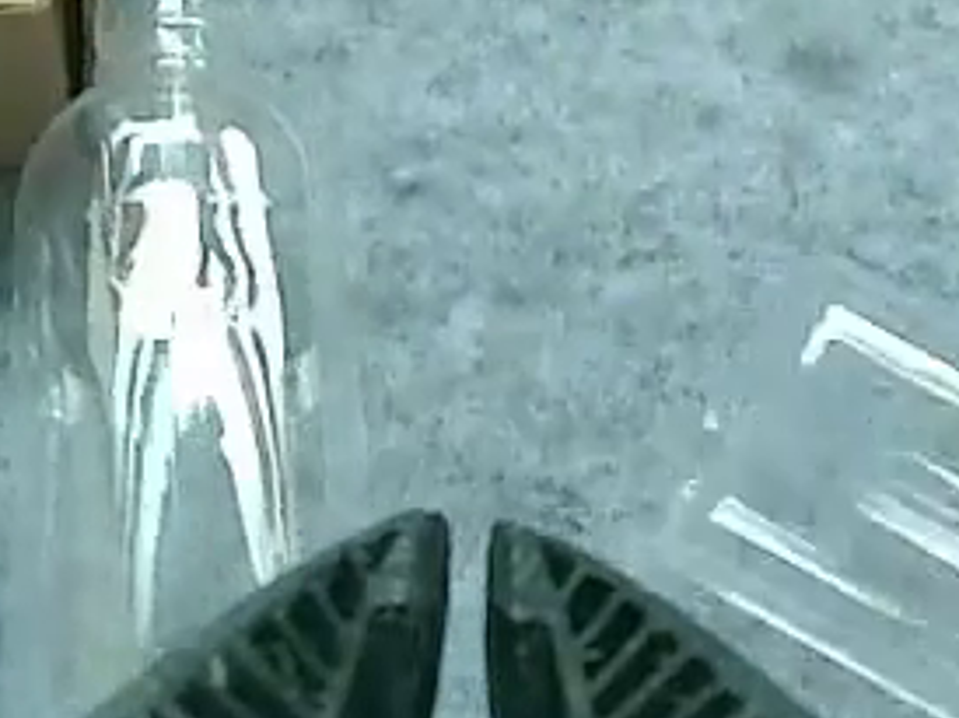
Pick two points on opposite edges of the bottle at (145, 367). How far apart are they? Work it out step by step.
Real size ≈ 4.4 cm
Opposite edges: (20, 366), (349, 371)
Size in the image = √((349 − 20)² + (371 − 366)²) = 329 px
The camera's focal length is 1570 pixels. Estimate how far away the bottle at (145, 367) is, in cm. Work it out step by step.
Depth = focal length × real size / size in the image = 1570 × 4.4 / 329 = 21.0 cm
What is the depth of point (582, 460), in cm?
22.0
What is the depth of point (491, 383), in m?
0.224
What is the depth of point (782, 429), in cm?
22.8
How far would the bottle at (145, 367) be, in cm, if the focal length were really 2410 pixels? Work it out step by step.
Depth = focal length × real size / size in the image = 2410 × 4.4 / 329 = 32.2 cm
